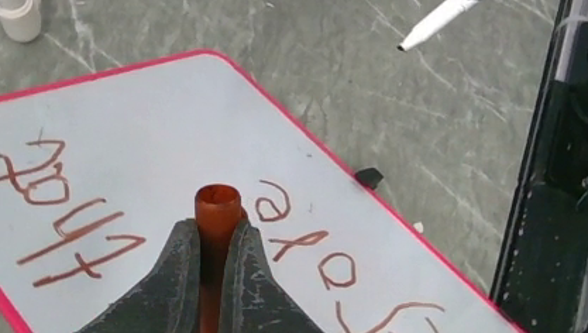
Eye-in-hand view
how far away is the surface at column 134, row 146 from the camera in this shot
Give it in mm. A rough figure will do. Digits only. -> 424
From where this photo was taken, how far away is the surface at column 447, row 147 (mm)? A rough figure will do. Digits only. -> 575
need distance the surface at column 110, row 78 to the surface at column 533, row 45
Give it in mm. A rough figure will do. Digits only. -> 429
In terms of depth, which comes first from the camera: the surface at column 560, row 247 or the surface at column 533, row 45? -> surface at column 560, row 247
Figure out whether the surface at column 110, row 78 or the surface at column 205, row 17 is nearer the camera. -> surface at column 110, row 78
